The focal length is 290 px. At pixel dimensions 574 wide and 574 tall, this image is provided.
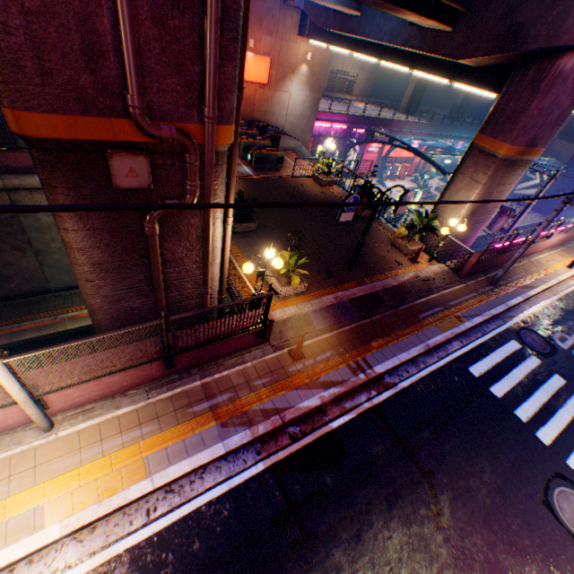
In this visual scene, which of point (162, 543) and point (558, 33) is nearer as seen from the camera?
point (162, 543)

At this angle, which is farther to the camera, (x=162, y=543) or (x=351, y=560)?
(x=351, y=560)

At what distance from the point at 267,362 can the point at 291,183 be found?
12.0 meters

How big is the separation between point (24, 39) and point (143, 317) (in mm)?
5326

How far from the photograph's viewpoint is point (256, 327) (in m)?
6.97

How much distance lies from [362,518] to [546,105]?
45.2ft

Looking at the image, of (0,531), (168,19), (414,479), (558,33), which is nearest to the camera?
(168,19)

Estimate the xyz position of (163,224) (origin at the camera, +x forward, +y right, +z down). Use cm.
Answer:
(584, -251, -127)

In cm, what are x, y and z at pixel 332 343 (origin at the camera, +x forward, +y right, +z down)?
(861, 136, 168)

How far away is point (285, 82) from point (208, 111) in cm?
2134

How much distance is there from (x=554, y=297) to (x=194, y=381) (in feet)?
54.8

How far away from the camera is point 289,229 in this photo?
41.6 feet

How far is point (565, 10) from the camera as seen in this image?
8.35 m

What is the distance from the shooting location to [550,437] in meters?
7.99

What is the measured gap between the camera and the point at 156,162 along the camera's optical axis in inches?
197

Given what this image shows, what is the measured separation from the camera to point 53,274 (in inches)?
569

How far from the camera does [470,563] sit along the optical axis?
18.2ft

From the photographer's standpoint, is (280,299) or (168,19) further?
(280,299)

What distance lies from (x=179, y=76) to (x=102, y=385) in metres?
5.81

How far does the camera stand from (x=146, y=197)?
17.5 feet

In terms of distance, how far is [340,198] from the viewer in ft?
53.4

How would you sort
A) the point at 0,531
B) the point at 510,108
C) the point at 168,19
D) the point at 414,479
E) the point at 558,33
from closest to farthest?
the point at 168,19, the point at 0,531, the point at 414,479, the point at 558,33, the point at 510,108

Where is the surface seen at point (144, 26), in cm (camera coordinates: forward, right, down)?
(380, -188, -345)
